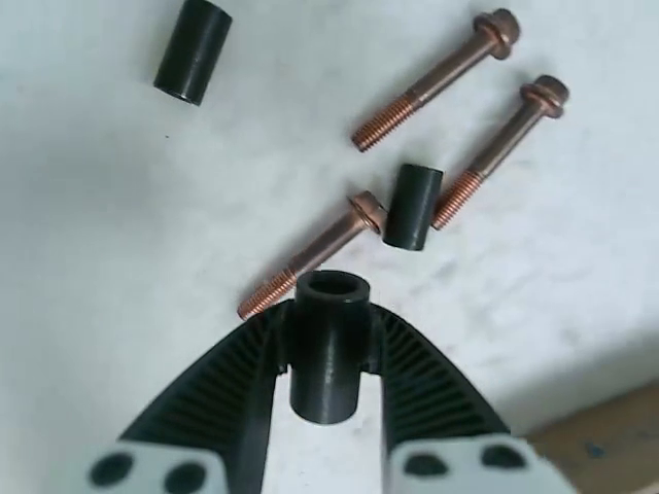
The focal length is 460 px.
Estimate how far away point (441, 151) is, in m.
0.199
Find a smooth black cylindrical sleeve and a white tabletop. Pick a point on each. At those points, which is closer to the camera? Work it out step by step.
Smooth black cylindrical sleeve: at (330, 372), depth ≈ 12.2 cm
White tabletop: at (104, 206), depth ≈ 18.3 cm
Depths: 12.2 < 18.3
Closer: smooth black cylindrical sleeve
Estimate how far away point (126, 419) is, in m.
0.202
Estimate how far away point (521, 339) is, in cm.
22.3
